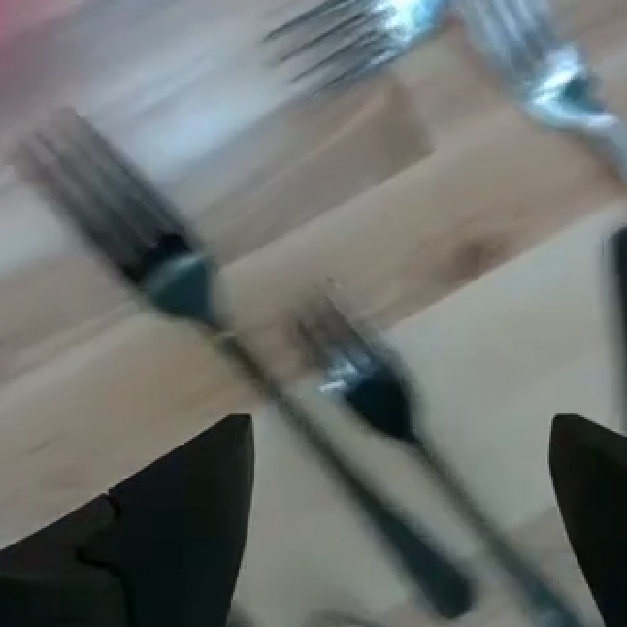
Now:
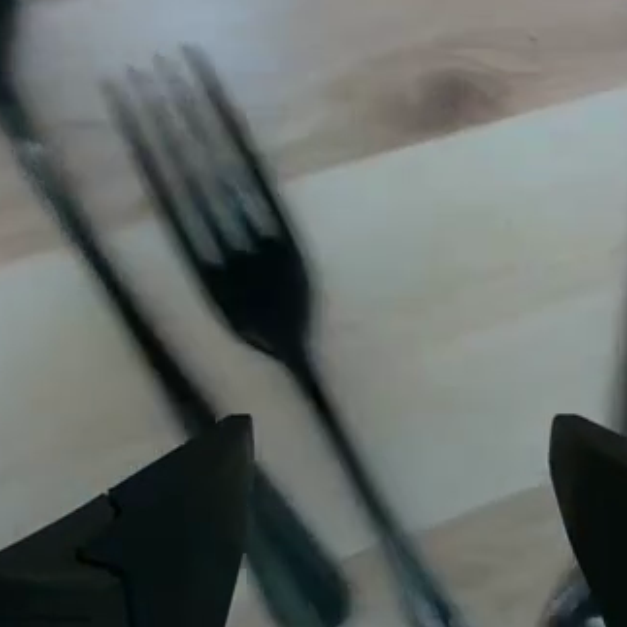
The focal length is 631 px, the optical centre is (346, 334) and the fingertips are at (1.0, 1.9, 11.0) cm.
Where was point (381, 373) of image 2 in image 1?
[467, 433]
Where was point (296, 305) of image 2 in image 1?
[407, 404]
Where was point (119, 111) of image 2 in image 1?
[290, 315]
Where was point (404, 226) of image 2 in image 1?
[462, 339]
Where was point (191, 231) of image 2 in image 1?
[336, 375]
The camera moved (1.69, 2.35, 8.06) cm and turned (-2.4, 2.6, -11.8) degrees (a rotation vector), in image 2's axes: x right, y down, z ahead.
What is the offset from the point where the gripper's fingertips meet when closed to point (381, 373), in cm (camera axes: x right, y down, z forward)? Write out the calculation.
Match in image 1: (467, 433)
Lens distortion: small
Without the rotation = (467, 433) rotated by (2.4, -2.6, 11.8) degrees = (417, 425)
Shift in y = 425 − 373 = 52 px
Pixels from centre = 425 − 334 = 91 px
Depth = (focal length × move down − pixels from centre × move ahead) / shift = (631 × 2.35 − 91 × 8.06) / 52 = (1482.85 − 733.46) / 52 = 749.39 / 52 = 14.4 cm
Right of the camera = (x − centre x) × depth / focal length = (381 − 346) × 14.4 / 631 = 0.8 cm
Down from the camera = (y − centre y) × depth / focal length = (373 − 334) × 14.4 / 631 = 0.9 cm
Offset = (right, down, depth) − fingertips = (0.8, 0.9, 14.4) − (1.0, 1.9, 11.0) = (-0.2, -1.0, 3.4) cm
Between the fingers? no
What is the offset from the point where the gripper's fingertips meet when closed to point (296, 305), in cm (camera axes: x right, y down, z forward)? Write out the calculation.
Match in image 1: (407, 404)
Lens distortion: small
Without the rotation = (407, 404) rotated by (2.4, -2.6, 11.8) degrees = (365, 385)
Shift in y = 385 − 305 = 80 px
Pixels from centre = 385 − 334 = 51 px
Depth = (focal length × move down − pixels from centre × move ahead) / shift = (631 × 2.35 − 51 × 8.06) / 80 = (1482.85 − 411.06) / 80 = 1071.79 / 80 = 13.4 cm
Right of the camera = (x − centre x) × depth / focal length = (296 − 346) × 13.4 / 631 = -1.1 cm
Down from the camera = (y − centre y) × depth / focal length = (305 − 334) × 13.4 / 631 = -0.6 cm
Offset = (right, down, depth) − fingertips = (-1.1, -0.6, 13.4) − (1.0, 1.9, 11.0) = (-2.1, -2.5, 2.4) cm
Between the fingers? no
